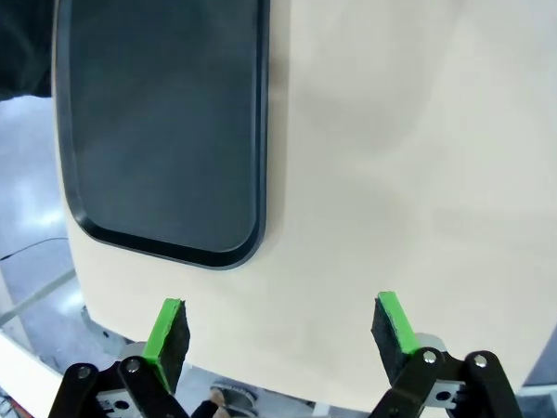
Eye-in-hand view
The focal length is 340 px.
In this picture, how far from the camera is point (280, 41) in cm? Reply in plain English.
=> The photo places point (280, 41) at a depth of 24.6 centimeters.
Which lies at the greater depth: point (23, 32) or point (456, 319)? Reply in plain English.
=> From the camera's viewpoint, the farther of point (23, 32) and point (456, 319) is point (23, 32).
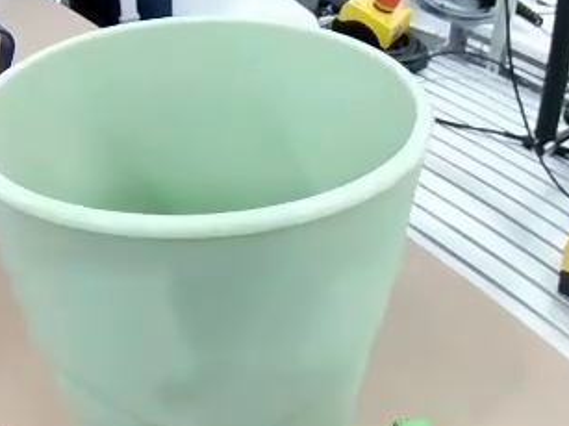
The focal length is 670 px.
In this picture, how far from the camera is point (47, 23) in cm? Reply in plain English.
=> The photo places point (47, 23) at a depth of 62.4 centimeters.
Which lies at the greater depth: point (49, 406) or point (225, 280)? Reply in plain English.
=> From the camera's viewpoint, the farther of point (49, 406) and point (225, 280) is point (49, 406).
